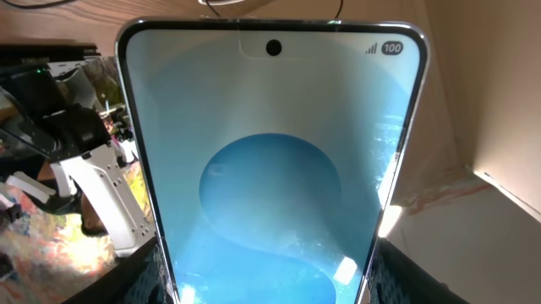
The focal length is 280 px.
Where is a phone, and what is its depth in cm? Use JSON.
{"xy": [271, 101], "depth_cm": 6.6}
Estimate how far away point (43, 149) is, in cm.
39.2
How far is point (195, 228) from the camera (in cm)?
8.1
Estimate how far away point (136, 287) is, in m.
0.066
